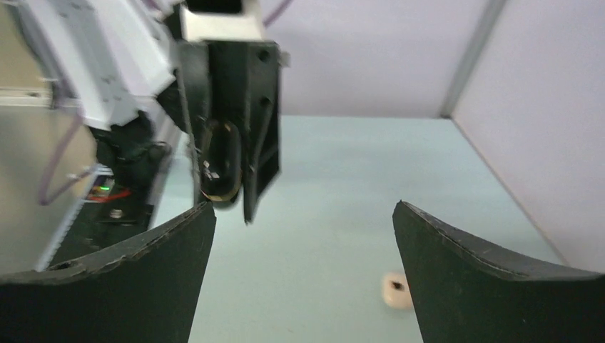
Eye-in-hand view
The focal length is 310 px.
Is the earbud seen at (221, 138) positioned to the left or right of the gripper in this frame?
To line up with the earbud seen at (221, 138), the gripper must shift left.

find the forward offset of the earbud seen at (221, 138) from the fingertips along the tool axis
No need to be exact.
The forward offset of the earbud seen at (221, 138) from the gripper's fingertips along the tool axis is 4 cm.

